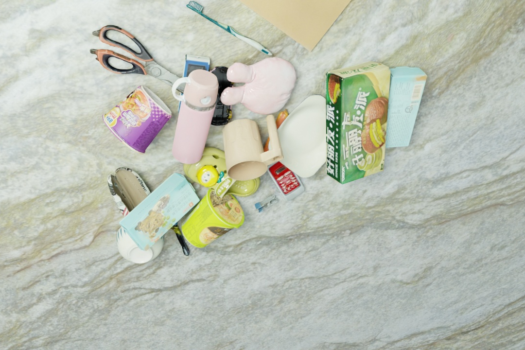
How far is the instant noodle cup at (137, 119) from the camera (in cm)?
87.0
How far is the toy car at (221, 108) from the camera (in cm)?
90.3
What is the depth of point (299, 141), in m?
0.956
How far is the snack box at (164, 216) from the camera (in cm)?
98.9
